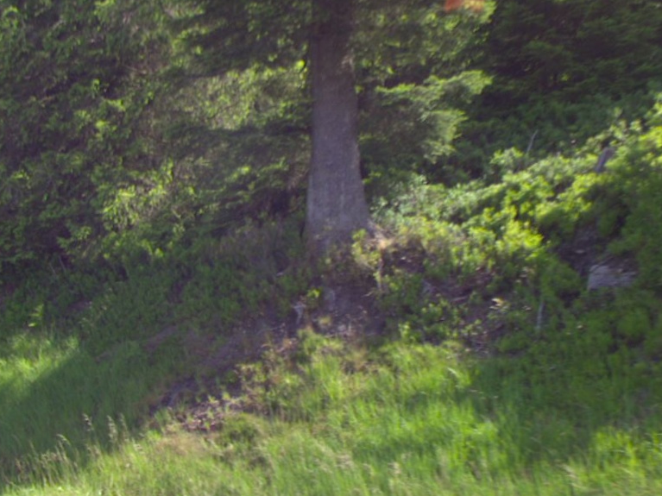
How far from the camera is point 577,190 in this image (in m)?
10.7

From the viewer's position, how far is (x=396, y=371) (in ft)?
31.4

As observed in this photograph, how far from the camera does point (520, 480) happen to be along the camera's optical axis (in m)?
7.70

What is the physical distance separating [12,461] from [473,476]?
19.1 feet

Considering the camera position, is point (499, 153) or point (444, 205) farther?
point (499, 153)

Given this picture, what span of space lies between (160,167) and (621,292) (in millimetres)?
7535

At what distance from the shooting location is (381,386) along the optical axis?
9398 millimetres

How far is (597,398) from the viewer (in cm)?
829

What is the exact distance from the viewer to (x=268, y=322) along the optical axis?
427 inches

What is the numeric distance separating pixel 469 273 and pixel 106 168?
697 centimetres

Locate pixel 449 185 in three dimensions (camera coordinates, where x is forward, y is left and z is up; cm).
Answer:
(1315, -162, 86)

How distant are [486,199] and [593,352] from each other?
10.3 feet

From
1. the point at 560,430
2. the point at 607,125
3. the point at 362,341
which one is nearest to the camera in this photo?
the point at 560,430

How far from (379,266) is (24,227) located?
20.2 ft

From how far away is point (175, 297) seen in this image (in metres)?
11.9

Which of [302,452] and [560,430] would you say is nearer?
[560,430]

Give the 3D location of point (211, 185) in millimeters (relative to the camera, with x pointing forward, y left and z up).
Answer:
(14687, 2047, 1049)

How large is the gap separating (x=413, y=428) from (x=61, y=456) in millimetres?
4326

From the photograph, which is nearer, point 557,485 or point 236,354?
point 557,485

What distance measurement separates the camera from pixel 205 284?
11722mm

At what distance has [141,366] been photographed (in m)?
11.1

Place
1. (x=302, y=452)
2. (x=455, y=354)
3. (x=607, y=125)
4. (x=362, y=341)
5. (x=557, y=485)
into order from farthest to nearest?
(x=607, y=125) → (x=362, y=341) → (x=455, y=354) → (x=302, y=452) → (x=557, y=485)

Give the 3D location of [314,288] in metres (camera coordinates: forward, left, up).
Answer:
(10.88, 0.22, -0.49)
